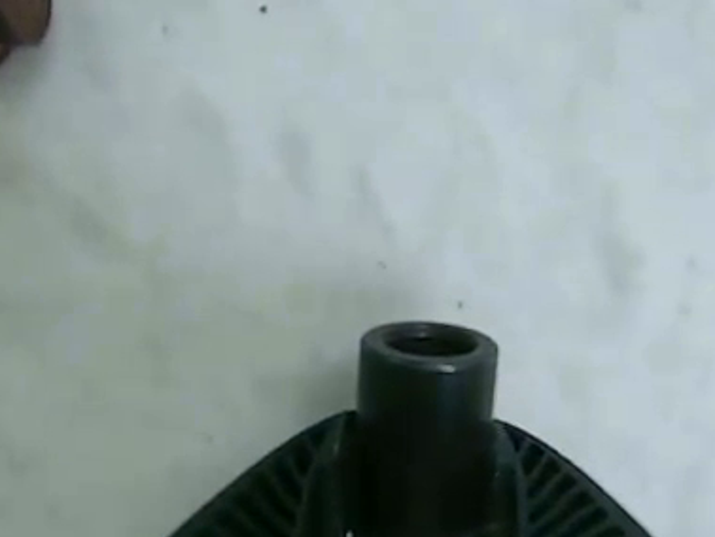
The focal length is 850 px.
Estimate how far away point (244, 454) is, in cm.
13.5
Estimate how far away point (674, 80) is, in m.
0.129
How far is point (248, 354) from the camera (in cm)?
13.3
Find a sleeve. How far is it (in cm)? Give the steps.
Location: (422, 479)
Opposite edges: (352, 462), (496, 462)
Size in pixels = 496 − 352 = 144 px
Actual size ≈ 2.0 cm
Depth = focal length × actual size ÷ size in pixels = 850 × 2.0 ÷ 144 = 11.8 cm
